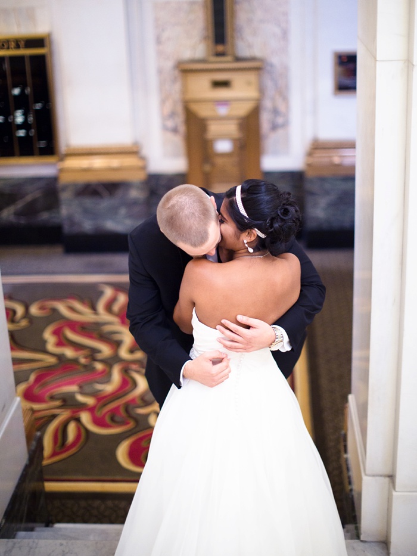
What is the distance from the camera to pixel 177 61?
6.73 m

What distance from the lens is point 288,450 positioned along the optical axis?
216cm

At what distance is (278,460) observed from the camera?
213 centimetres

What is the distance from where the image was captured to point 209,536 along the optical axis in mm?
2043

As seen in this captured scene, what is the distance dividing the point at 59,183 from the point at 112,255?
904mm

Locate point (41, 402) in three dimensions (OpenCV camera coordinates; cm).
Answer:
(-103, 77, 415)

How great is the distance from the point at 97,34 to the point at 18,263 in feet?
7.79

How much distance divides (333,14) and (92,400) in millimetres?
4371

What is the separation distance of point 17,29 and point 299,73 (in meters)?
2.85

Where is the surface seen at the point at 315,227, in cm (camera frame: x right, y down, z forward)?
(109, -52, 686)

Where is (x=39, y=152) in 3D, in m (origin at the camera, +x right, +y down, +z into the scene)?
(-1.79, -1.32, 7.08)

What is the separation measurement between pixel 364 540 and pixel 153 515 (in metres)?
0.91

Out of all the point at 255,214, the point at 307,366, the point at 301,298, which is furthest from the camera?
the point at 307,366

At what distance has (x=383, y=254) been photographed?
2.32 meters

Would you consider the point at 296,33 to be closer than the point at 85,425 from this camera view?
No

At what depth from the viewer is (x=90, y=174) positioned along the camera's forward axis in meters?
6.76

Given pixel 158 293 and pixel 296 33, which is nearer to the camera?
pixel 158 293

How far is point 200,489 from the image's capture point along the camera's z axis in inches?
82.2

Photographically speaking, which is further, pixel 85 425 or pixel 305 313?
pixel 85 425

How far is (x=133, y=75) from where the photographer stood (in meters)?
6.75

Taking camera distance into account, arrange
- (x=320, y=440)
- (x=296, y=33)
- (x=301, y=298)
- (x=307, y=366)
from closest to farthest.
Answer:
(x=301, y=298) < (x=320, y=440) < (x=307, y=366) < (x=296, y=33)

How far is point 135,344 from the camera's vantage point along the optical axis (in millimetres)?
4859

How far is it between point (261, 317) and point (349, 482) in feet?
3.90
